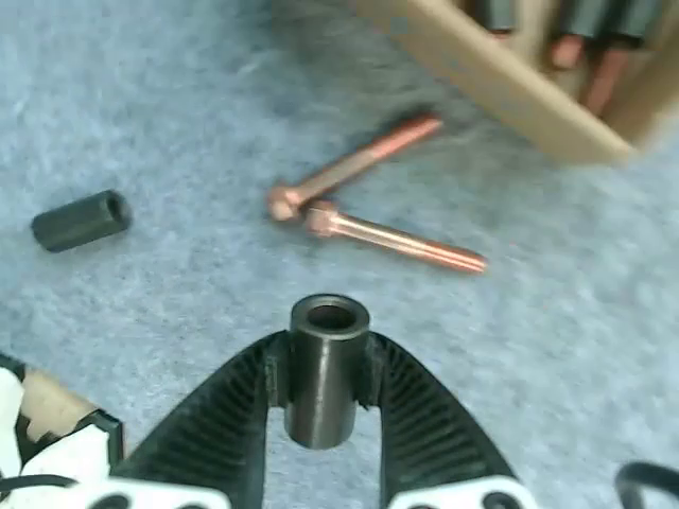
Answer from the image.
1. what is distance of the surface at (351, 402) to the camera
I'd estimate 11.9cm.
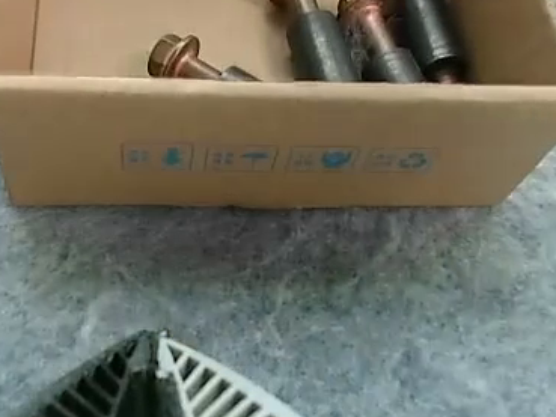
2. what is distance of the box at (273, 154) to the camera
I'd estimate 18.4cm.
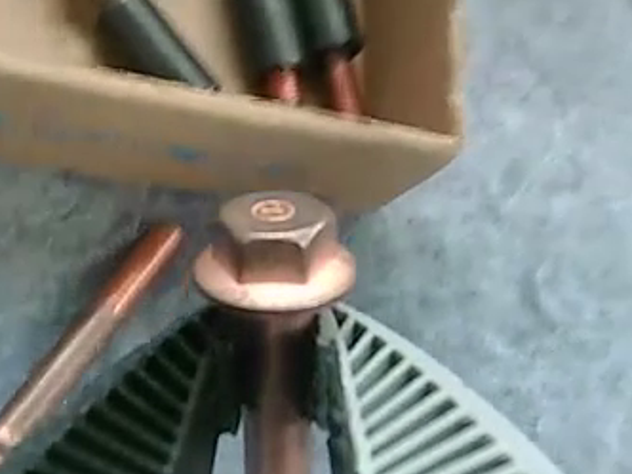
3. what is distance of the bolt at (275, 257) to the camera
I'd estimate 11.2cm.
